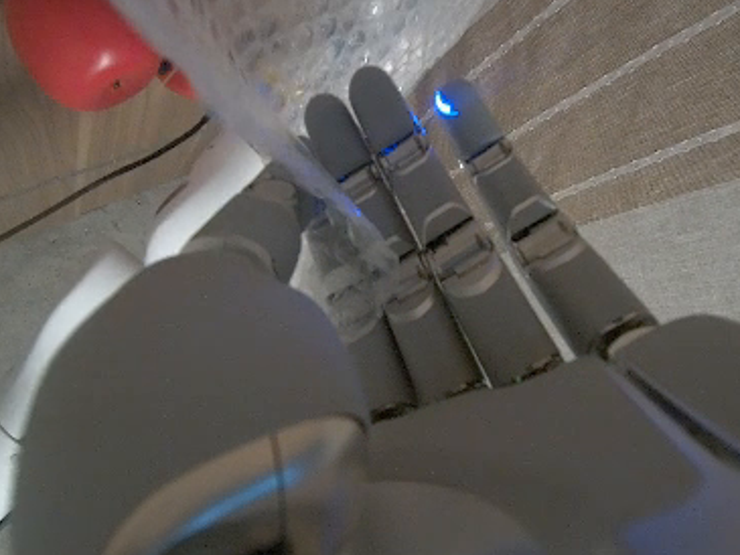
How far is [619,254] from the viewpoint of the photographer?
25.87 inches

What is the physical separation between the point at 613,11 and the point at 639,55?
0.059 meters

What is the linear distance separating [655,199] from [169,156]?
0.710 metres

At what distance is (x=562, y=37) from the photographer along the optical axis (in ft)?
1.939

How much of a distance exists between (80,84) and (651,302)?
2.337 ft

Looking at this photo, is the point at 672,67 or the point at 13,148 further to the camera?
the point at 672,67

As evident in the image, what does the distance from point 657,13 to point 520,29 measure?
174mm

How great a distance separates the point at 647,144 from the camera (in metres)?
0.570

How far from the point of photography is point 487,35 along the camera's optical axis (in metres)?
0.668

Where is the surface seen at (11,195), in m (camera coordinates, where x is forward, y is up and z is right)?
(0.547, 0.090, -0.431)

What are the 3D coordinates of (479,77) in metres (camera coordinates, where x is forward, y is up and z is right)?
(0.705, 0.287, 0.172)

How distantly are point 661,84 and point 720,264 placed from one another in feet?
0.727

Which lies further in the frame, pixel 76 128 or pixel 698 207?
pixel 698 207

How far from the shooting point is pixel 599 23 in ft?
1.819

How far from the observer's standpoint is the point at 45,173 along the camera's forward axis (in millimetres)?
542

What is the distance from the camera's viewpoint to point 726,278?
22.37 inches

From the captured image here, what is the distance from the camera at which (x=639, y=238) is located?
62.6cm

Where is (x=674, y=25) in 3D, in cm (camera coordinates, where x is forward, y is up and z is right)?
(50.1, 26.0, 34.1)

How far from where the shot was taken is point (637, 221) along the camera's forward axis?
0.618 metres

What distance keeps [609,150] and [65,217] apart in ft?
2.742
